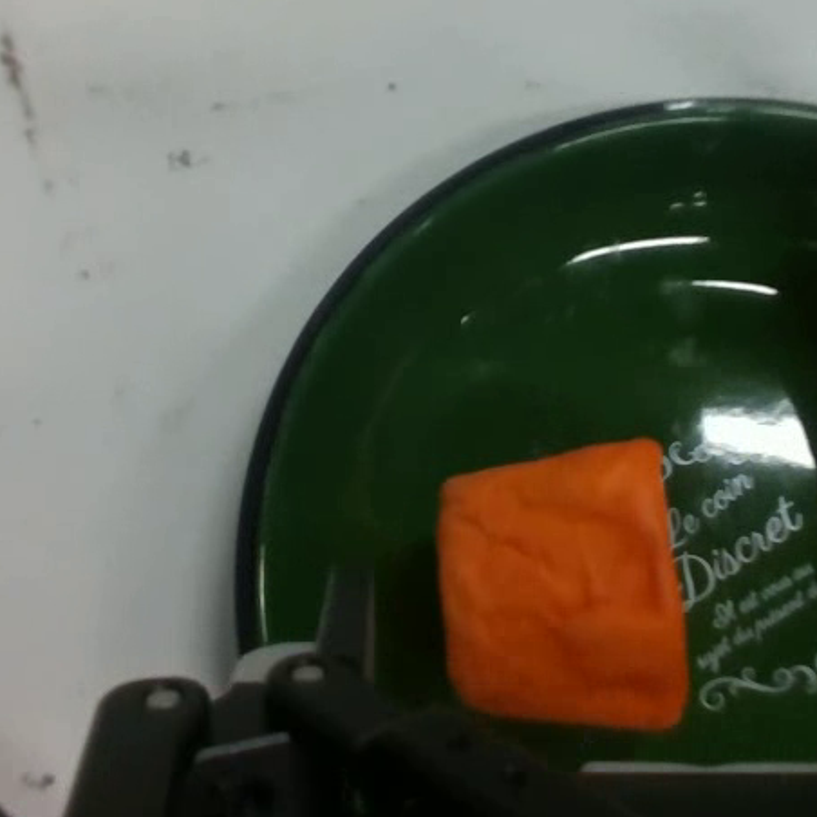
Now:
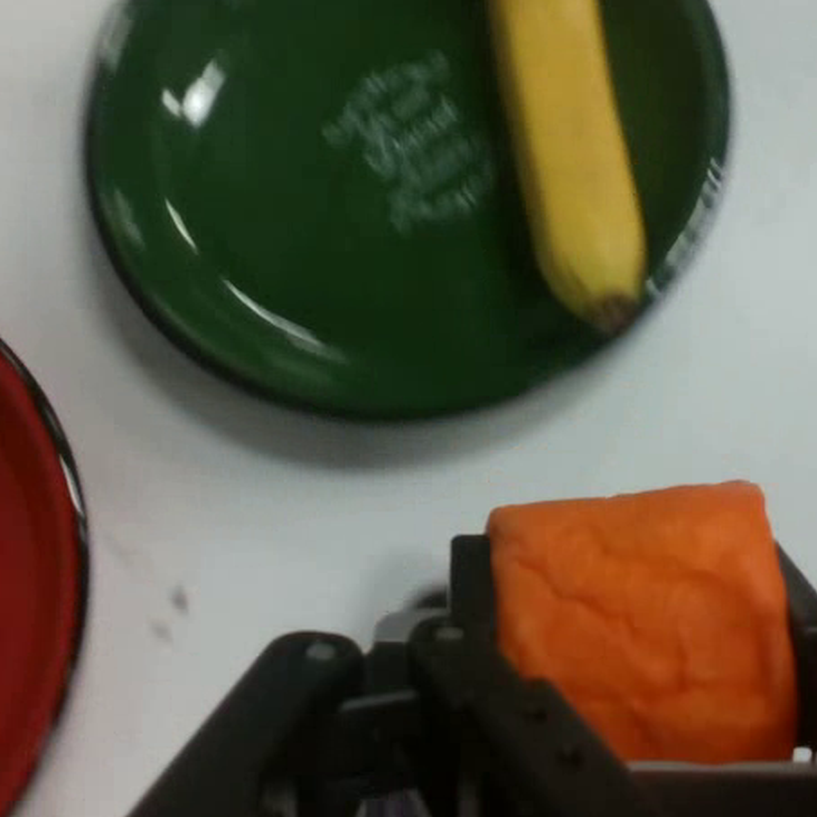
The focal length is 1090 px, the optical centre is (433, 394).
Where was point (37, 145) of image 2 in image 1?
[177, 494]
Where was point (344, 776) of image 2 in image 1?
moved
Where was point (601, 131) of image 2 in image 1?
out of view
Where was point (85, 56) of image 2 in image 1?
[261, 364]
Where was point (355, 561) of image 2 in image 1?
out of view
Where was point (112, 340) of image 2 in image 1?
out of view
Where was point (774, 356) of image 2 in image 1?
out of view
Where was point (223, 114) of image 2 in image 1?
hidden
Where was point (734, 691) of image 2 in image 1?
moved
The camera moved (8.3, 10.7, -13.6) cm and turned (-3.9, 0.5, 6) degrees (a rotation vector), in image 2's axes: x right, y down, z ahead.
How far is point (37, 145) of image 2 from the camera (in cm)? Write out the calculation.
Match in image 1: (177, 494)
Lens distortion: small
With the camera's turn undone = (177, 494) rotated by (3.9, -0.5, -6) degrees = (176, 446)
Shift in y = 446 - 145 = 301 px
Pixels from centre = 446 - 394 = 52 px
Depth = (focal length * move down - pixels from centre * move ahead) / shift = (1090 * 10.7 - 52 * (-13.6)) / 301 = (11663 - (-707.2)) / 301 = 12370.2 / 301 = 41.1 cm
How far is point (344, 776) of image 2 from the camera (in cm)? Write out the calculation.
Match in image 1: it moved, so can't triangulate
Estimated depth ≈ 12.6 cm
